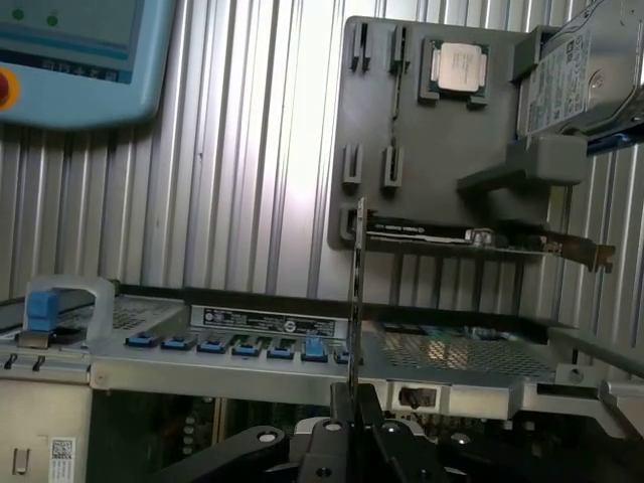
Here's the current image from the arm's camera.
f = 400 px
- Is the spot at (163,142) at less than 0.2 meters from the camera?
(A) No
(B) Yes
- (A)
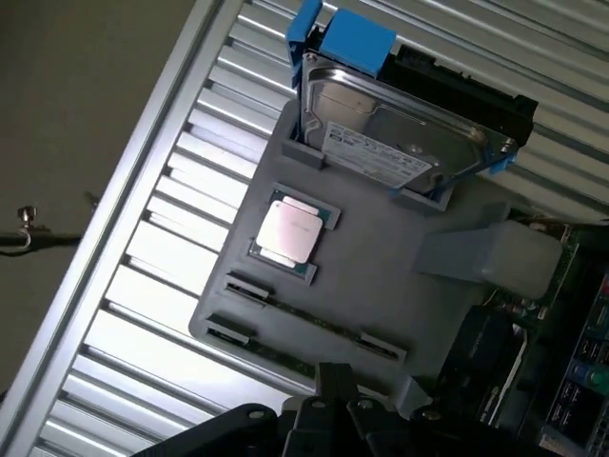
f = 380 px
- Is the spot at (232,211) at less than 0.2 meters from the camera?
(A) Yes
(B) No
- (B)
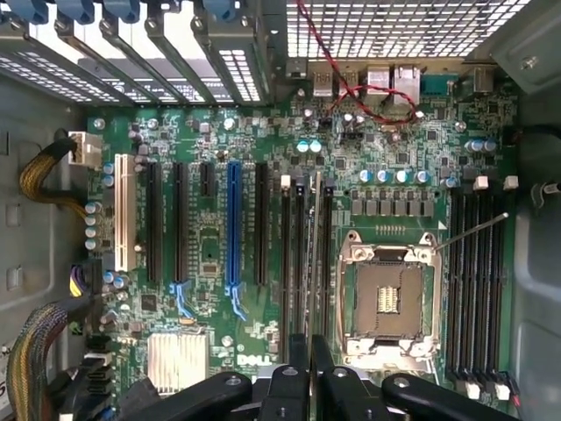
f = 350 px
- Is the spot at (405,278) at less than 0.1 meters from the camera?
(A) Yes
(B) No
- (B)
